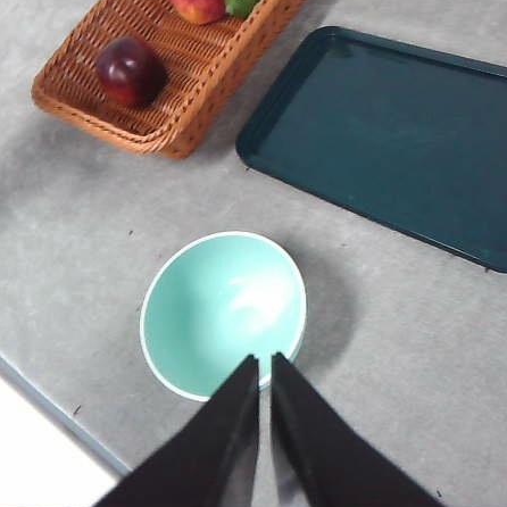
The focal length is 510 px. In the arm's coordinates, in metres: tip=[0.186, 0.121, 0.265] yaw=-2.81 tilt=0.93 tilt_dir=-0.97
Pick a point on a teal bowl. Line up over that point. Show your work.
Teal bowl: pixel (223, 312)
Spot straight below the gripper: (392, 476)
Offset right in the image ~ -0.115 m
Offset up in the image ~ 0.120 m
Image right, in the arm's axes = (cos(yaw), sin(yaw)) = (cos(-2.81), sin(-2.81)) = (-0.946, -0.326)
Image up, in the arm's axes = (-sin(yaw), cos(yaw)) = (0.326, -0.946)
Move = offset right * image right + offset up * image up = -0.115 * (-0.946, -0.326) + 0.120 * (0.326, -0.946) = (0.148, -0.076) m
Goal = tip + move = (0.186, 0.121) + (0.148, -0.076) = (0.334, 0.045) m
Distance to move = sqrt(0.148**2 + (-0.076)**2) = 0.166 m
Lined up already (within 0.02 m)? 0.166 >= 0.02, so no
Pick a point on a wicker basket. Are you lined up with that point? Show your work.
Wicker basket: pixel (179, 125)
Spot straight below the gripper: (392, 476)
Offset right in the image ~ -0.134 m
Offset up in the image ~ 0.264 m
Image right, in the arm's axes = (cos(yaw), sin(yaw)) = (cos(-2.81), sin(-2.81)) = (-0.946, -0.326)
Image up, in the arm's axes = (-sin(yaw), cos(yaw)) = (0.326, -0.946)
Move = offset right * image right + offset up * image up = -0.134 * (-0.946, -0.326) + 0.264 * (0.326, -0.946) = (0.213, -0.206) m
Goal = tip + move = (0.186, 0.121) + (0.213, -0.206) = (0.399, -0.085) m
Distance to move = sqrt(0.213**2 + (-0.206)**2) = 0.296 m
Lined up (within 0.02 m)? 0.296 >= 0.02, so no
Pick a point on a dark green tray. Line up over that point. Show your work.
Dark green tray: pixel (424, 141)
Spot straight below the gripper: (392, 476)
Offset right in the image ~ 0.056 m
Offset up in the image ~ 0.244 m
Image right, in the arm's axes = (cos(yaw), sin(yaw)) = (cos(-2.81), sin(-2.81)) = (-0.946, -0.326)
Image up, in the arm's axes = (-sin(yaw), cos(yaw)) = (0.326, -0.946)
Move = offset right * image right + offset up * image up = 0.056 * (-0.946, -0.326) + 0.244 * (0.326, -0.946) = (0.027, -0.249) m
Goal = tip + move = (0.186, 0.121) + (0.027, -0.249) = (0.213, -0.128) m
Distance to move = sqrt(0.027**2 + (-0.249)**2) = 0.250 m
Lined up already (within 0.02 m)? 0.250 >= 0.02, so no
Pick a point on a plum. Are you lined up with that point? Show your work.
Plum: pixel (131, 69)
Spot straight below the gripper: (392, 476)
Offset right in the image ~ -0.193 m
Offset up in the image ~ 0.351 m
Image right, in the arm's axes = (cos(yaw), sin(yaw)) = (cos(-2.81), sin(-2.81)) = (-0.946, -0.326)
Image up, in the arm's axes = (-sin(yaw), cos(yaw)) = (0.326, -0.946)
Move = offset right * image right + offset up * image up = -0.193 * (-0.946, -0.326) + 0.351 * (0.326, -0.946) = (0.297, -0.269) m
Goal = tip + move = (0.186, 0.121) + (0.297, -0.269) = (0.483, -0.148) m
Distance to move = sqrt(0.297**2 + (-0.269)**2) = 0.401 m
Lined up (within 0.02 m)? 0.401 >= 0.02, so no
